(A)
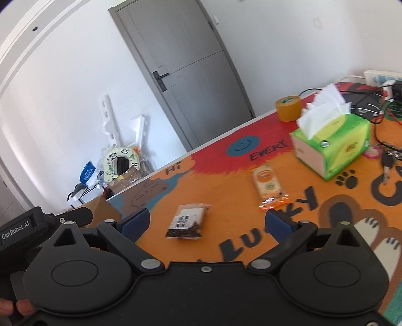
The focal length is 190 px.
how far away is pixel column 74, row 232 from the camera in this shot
6.7 cm
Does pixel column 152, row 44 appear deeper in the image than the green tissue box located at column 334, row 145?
Yes
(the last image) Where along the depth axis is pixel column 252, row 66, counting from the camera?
138.0 cm
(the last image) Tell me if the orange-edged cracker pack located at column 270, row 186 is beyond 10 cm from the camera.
Yes
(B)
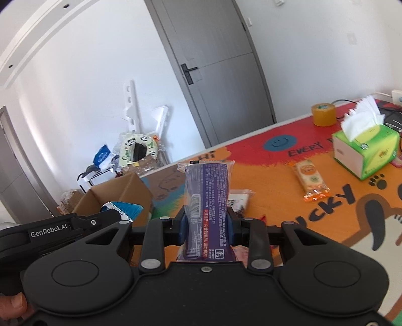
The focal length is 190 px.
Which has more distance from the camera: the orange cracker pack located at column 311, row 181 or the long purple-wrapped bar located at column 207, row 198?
The orange cracker pack
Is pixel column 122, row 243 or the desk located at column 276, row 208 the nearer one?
Pixel column 122, row 243
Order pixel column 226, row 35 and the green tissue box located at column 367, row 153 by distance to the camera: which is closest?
The green tissue box located at column 367, row 153
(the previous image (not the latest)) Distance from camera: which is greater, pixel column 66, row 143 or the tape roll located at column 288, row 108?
Pixel column 66, row 143
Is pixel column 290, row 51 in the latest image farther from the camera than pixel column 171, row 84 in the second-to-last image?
No
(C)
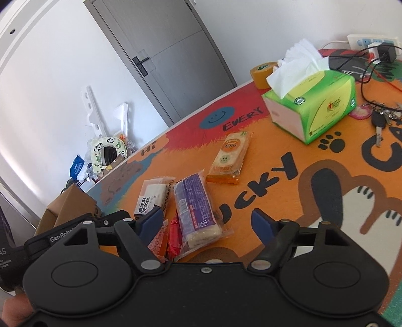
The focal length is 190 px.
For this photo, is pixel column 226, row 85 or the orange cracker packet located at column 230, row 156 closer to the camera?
The orange cracker packet located at column 230, row 156
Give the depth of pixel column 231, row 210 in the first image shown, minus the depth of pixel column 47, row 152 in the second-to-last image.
-159.4 cm
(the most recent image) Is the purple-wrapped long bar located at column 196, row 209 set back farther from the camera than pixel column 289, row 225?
Yes
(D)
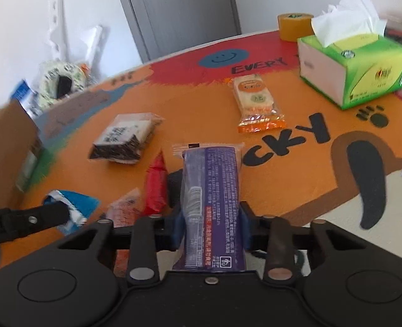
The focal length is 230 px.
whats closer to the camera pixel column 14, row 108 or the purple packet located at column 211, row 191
The purple packet located at column 211, row 191
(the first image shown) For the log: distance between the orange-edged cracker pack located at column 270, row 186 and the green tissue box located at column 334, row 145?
12.2 cm
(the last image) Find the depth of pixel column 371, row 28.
20.0 cm
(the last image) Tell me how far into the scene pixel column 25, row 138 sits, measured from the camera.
28.2 cm
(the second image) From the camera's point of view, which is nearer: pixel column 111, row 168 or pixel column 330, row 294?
Pixel column 330, row 294
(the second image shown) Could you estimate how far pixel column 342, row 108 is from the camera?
51.3 cm
